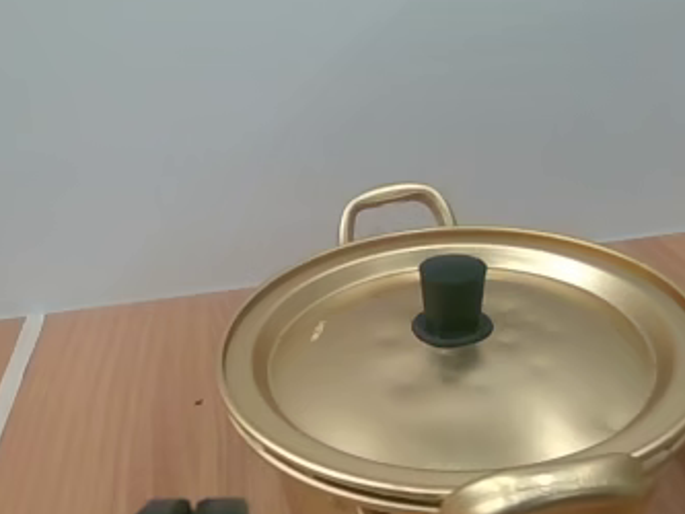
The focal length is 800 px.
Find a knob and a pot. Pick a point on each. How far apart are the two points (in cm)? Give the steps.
Knob: pixel (453, 321), depth ≈ 27.3 cm
Pot: pixel (472, 399), depth ≈ 25.2 cm
Offset across the image ≈ 2.6 cm
Depth offset = 27.3 - 25.2 = 2.1 cm
Distance = sqrt(offset across the image^2 + depth offset^2) = sqrt(2.6^2 + 2.1^2) = 3.3 cm
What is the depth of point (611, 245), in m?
0.489
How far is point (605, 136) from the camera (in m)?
0.457
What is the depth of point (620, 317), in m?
0.288
